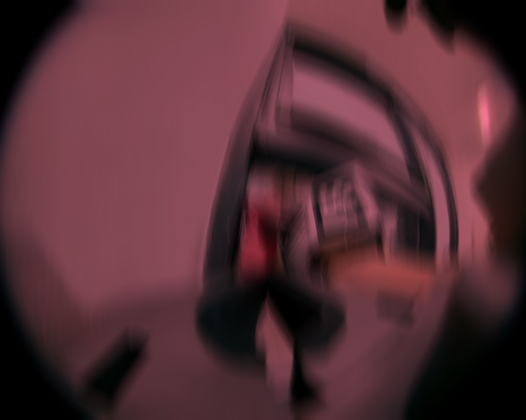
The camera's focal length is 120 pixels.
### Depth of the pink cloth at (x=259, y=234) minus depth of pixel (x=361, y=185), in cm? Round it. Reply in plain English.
12 centimeters farther.

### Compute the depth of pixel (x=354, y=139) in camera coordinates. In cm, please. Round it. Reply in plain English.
24 centimeters or so.

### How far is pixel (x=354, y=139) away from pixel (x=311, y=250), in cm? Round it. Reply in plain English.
Roughly 30 centimeters.

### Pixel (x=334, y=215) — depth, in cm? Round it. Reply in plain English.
It's 12 centimeters away.

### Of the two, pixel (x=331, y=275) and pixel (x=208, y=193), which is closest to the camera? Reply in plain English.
Pixel (x=331, y=275) is closer to the camera.

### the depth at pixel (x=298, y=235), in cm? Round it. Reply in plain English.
Depth: 14 centimeters.

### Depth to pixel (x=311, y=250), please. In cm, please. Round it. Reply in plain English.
Maybe 12 centimeters.

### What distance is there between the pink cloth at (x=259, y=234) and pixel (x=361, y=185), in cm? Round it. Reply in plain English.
My estimate is 18 centimeters.

